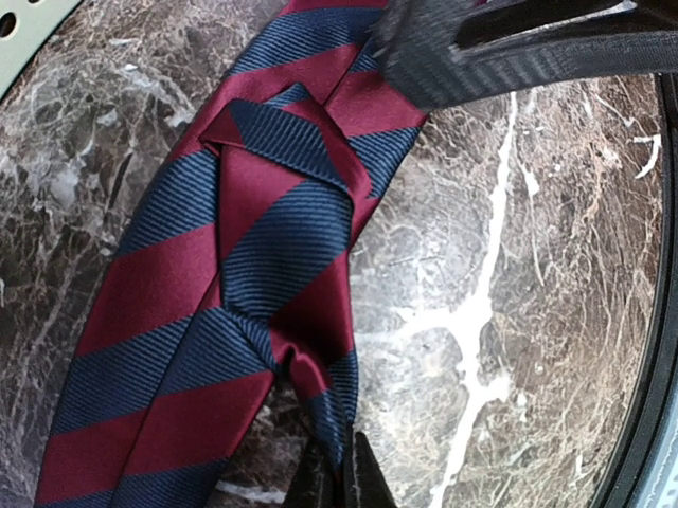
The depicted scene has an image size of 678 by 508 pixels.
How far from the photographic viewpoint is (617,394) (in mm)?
121

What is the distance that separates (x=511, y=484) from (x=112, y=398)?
13.8 cm

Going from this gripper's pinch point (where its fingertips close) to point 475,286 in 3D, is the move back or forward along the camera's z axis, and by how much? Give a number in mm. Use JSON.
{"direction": "forward", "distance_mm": 17}

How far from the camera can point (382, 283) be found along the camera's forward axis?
0.104 meters

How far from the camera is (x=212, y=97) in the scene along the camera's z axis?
93mm

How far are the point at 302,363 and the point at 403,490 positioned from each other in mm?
60

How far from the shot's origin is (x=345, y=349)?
9.1cm

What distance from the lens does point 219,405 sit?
0.086 m

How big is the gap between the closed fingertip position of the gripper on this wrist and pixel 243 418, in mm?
28

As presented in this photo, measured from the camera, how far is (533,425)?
0.110 meters

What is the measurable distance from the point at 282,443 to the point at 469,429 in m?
0.061

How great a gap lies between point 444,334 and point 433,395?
0.063ft

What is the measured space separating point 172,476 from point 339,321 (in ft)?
0.211

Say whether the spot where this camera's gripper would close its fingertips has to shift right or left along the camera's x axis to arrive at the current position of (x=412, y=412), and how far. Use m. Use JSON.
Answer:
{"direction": "right", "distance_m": 0.023}

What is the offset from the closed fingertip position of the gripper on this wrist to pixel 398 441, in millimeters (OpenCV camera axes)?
(19, 3, 8)

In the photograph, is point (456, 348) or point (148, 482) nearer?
point (148, 482)

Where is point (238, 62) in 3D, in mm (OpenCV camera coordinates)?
(-27, -57, 96)

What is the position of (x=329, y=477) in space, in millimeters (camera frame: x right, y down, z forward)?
(0, 50, 71)

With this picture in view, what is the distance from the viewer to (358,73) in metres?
0.102

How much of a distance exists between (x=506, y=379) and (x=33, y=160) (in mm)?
172

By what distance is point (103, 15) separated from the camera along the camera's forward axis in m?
0.093

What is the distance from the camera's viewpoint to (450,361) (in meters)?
0.106

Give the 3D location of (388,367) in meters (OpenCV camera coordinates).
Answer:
(0.017, 0.033, 0.102)

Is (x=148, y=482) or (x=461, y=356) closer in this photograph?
(x=148, y=482)

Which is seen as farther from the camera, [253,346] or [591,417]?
[591,417]
